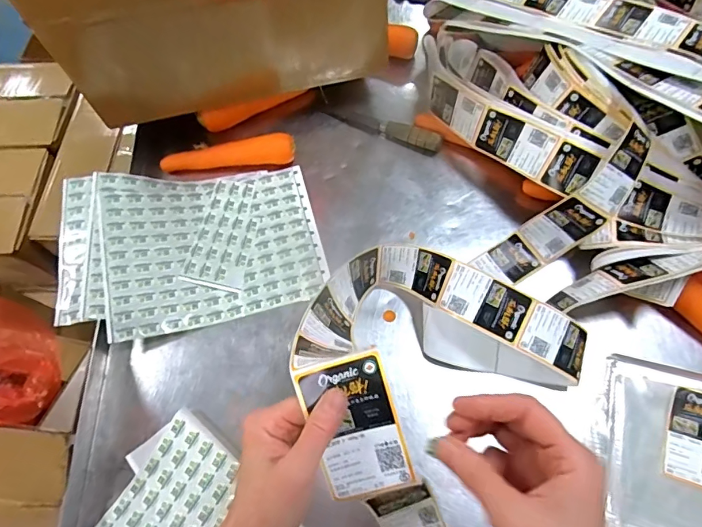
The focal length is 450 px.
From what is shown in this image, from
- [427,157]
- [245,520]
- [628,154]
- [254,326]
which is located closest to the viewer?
[245,520]

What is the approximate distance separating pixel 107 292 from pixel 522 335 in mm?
510

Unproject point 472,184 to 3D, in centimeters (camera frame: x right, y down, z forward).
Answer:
(18.0, -11.7, 67.1)

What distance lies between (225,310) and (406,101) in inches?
16.98

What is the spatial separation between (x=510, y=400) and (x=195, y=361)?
0.43 m

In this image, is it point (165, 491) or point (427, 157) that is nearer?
point (165, 491)

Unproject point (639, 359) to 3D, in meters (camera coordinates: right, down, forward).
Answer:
(0.365, 0.122, 0.570)

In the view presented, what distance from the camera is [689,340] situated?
570 mm

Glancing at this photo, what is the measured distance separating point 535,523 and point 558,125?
467mm

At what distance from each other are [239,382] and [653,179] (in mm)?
584

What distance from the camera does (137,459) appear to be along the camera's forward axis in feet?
1.74

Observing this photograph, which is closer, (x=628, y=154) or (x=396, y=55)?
(x=628, y=154)

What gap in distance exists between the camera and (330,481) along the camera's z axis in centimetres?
32.1

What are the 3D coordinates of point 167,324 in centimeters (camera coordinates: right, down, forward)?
(-23.9, 7.9, 58.5)

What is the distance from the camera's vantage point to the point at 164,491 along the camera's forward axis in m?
0.52

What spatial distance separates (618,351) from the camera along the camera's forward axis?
57.4 cm

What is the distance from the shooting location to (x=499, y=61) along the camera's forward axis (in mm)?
652

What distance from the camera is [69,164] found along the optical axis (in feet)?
3.04

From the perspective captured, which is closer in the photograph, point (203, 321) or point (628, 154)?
point (628, 154)

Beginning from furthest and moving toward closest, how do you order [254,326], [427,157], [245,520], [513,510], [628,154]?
1. [427,157]
2. [254,326]
3. [628,154]
4. [245,520]
5. [513,510]

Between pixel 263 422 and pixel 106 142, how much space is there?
87.7cm

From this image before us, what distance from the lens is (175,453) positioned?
52.2 cm

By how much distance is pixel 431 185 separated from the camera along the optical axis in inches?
26.45
